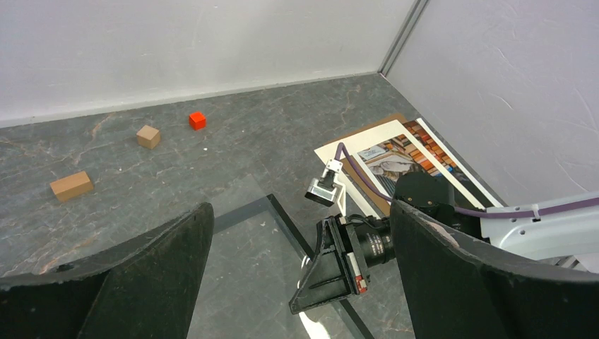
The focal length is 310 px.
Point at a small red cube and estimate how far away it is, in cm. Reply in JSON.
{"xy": [196, 116], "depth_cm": 63.9}
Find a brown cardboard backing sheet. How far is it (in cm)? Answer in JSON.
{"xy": [379, 201], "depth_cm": 66.3}
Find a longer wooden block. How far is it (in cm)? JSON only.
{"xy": [73, 185], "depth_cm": 48.4}
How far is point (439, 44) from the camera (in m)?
0.85
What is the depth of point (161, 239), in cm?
9.7
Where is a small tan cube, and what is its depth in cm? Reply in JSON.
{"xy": [148, 134], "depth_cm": 57.5}
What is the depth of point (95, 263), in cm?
7.8
